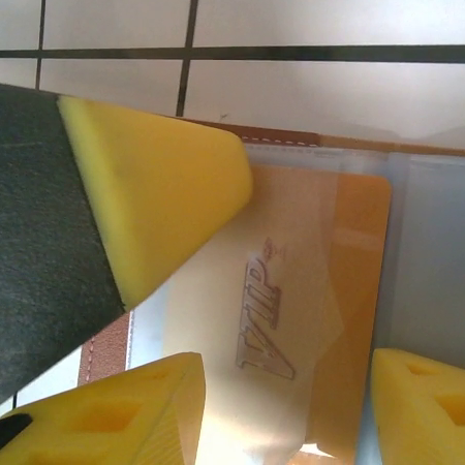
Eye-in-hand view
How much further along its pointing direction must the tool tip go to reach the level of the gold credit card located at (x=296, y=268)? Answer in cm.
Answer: Approx. 2.1 cm
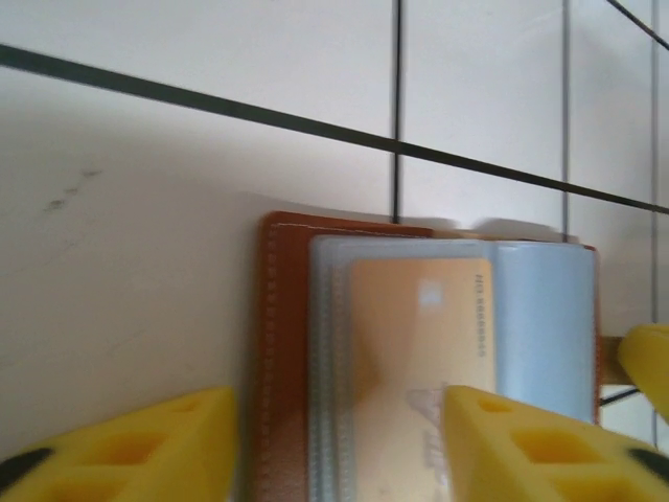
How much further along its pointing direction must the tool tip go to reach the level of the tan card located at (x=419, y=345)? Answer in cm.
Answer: Approx. 1.9 cm
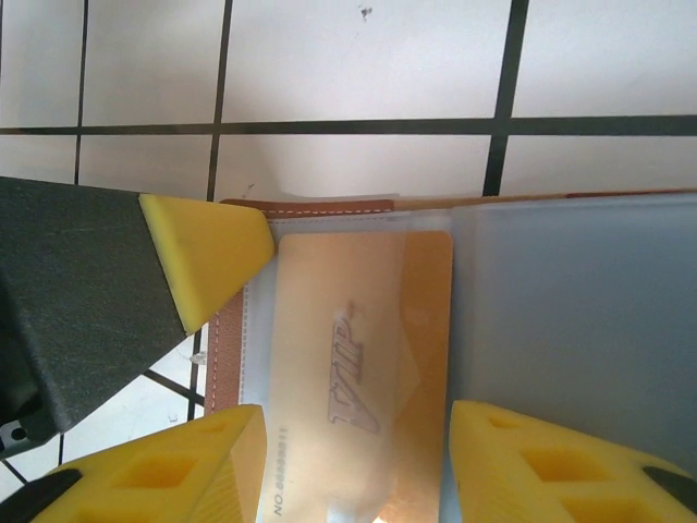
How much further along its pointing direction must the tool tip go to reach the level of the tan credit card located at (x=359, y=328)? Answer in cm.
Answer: Approx. 2.5 cm
